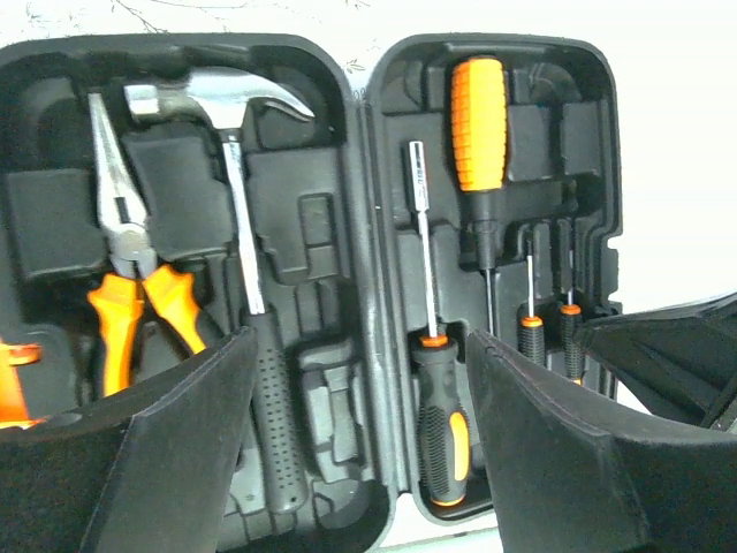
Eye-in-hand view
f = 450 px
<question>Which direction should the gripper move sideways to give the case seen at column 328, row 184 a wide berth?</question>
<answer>right</answer>
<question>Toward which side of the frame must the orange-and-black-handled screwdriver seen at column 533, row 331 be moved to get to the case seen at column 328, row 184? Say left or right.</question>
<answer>left</answer>
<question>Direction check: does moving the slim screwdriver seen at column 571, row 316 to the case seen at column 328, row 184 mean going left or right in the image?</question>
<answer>left</answer>
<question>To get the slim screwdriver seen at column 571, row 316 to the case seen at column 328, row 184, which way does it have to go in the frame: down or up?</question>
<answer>up</answer>
